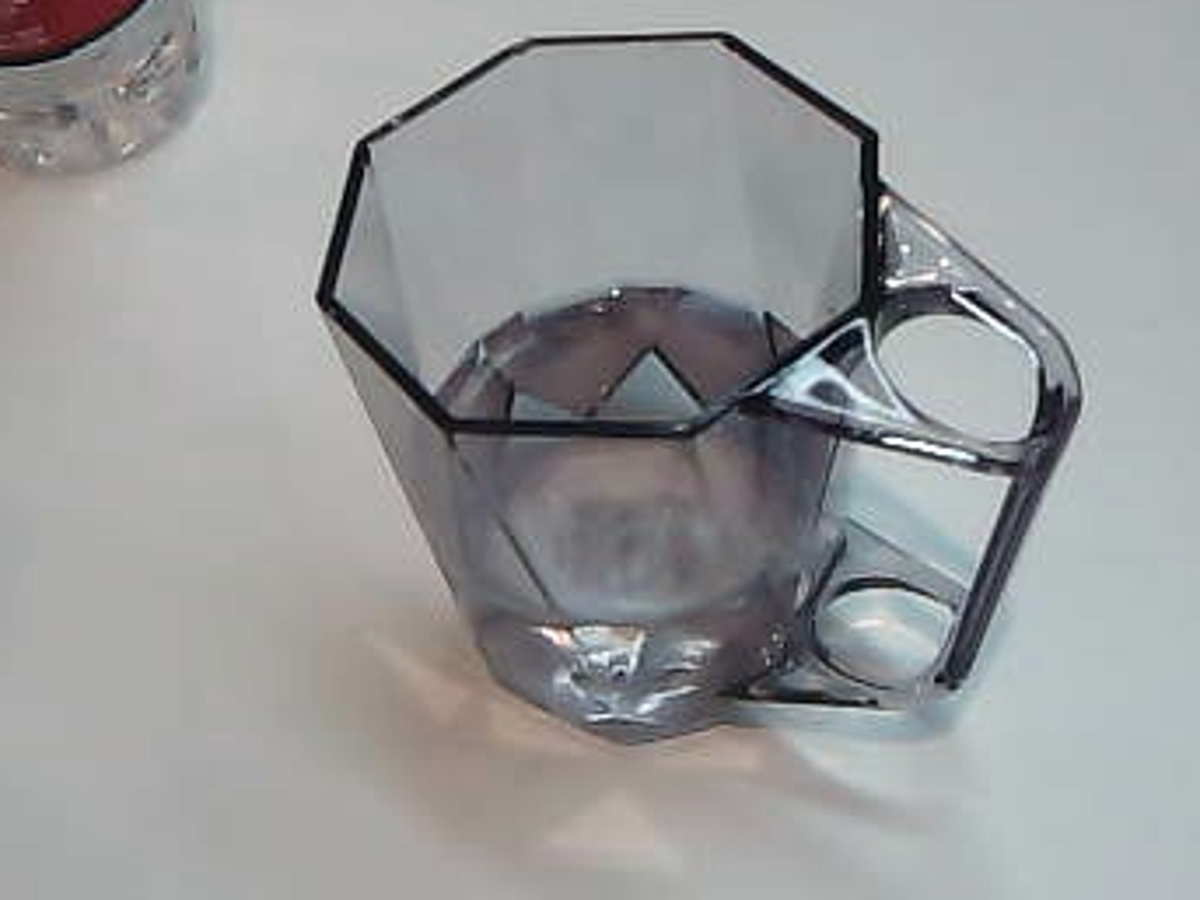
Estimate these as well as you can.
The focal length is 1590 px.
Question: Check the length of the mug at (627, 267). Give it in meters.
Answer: 0.125

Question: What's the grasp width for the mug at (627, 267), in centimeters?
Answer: 8.6

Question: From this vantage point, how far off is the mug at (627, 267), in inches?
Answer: 10.8

